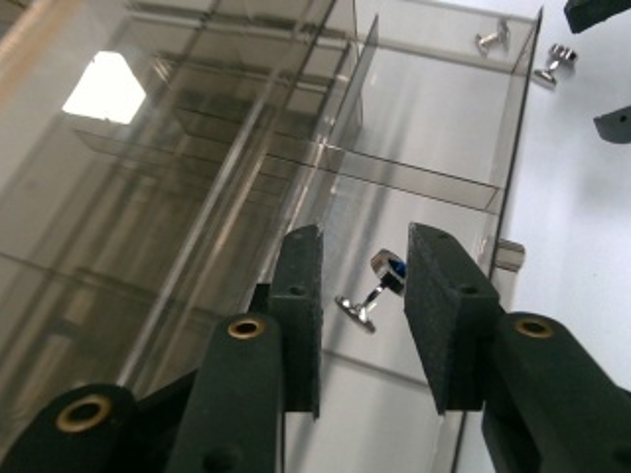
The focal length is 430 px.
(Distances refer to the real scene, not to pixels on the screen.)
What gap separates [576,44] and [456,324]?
11.16 inches

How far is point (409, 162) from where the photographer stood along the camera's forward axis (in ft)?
0.83

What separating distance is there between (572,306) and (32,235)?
275 mm

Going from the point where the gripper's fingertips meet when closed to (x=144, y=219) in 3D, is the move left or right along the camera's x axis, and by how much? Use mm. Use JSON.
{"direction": "left", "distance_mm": 110}

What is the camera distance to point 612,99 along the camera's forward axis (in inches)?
9.96

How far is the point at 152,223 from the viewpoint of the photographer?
9.78 inches

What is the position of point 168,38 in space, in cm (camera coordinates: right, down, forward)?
(-8.2, -11.1, 24.0)

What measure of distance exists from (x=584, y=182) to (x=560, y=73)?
0.261 feet

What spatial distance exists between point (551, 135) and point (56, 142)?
0.903ft

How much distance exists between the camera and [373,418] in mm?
199

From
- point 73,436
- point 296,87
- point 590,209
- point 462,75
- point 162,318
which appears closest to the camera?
point 73,436

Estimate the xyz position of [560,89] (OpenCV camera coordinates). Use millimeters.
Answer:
(152, -91, 261)

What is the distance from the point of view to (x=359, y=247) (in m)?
0.23

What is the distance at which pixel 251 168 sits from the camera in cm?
14.6

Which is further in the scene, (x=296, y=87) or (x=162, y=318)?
(x=296, y=87)

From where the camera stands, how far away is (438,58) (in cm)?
28.3

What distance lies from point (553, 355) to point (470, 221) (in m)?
0.18

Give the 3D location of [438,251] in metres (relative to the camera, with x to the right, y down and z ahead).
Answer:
(0.026, 0.003, 0.088)

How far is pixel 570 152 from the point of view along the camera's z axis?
0.24 meters

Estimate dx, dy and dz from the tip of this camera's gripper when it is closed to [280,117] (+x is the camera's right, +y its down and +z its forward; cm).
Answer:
(-2.4, -5.1, 4.2)

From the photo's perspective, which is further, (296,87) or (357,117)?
(357,117)

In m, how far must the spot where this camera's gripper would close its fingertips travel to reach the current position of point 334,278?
0.12

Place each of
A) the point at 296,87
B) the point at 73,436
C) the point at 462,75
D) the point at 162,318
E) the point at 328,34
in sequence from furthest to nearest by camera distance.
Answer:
the point at 462,75 > the point at 328,34 > the point at 296,87 > the point at 162,318 > the point at 73,436

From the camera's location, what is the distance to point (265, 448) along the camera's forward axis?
46mm

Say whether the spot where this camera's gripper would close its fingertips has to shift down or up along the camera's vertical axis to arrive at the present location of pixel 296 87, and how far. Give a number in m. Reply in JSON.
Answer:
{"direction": "up", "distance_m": 0.064}

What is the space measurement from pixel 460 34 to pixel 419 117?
2.99 inches

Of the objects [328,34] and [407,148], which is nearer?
[328,34]
